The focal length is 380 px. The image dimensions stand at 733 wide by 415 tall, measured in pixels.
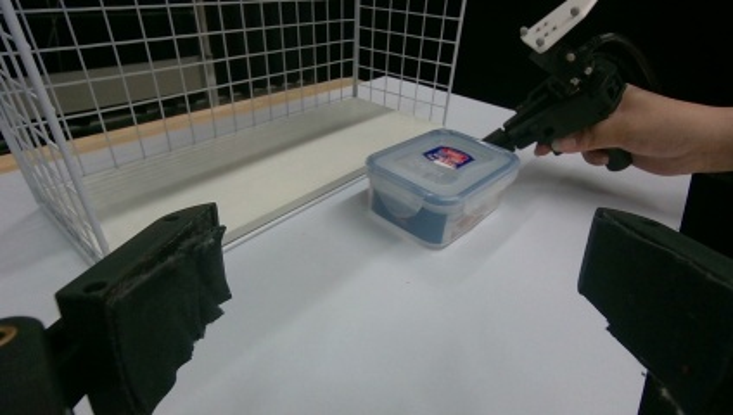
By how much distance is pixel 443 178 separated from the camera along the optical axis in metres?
0.292

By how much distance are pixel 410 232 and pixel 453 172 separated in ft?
0.198

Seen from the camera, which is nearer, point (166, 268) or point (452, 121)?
point (166, 268)

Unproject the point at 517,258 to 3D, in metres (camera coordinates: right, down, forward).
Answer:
(0.120, 0.040, 0.297)

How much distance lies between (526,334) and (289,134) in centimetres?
32.2

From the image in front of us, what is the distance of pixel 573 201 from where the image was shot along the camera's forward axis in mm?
375

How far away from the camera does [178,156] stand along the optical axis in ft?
1.217

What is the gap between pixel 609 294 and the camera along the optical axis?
8.2 centimetres

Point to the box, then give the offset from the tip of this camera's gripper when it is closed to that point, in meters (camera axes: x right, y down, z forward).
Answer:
[443,182], offset (0.049, -0.027, 0.175)

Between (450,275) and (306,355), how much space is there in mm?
119

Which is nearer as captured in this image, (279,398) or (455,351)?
(279,398)

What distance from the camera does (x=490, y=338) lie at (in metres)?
0.231

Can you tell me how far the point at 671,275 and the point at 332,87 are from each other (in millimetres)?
613

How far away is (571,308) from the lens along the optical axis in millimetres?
254

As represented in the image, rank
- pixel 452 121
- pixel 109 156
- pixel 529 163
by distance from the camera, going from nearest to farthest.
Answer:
pixel 109 156 → pixel 529 163 → pixel 452 121

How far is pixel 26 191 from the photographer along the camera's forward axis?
33.2cm

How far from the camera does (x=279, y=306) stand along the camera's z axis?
0.241 m

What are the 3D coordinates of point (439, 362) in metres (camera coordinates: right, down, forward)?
(0.042, 0.088, 0.215)
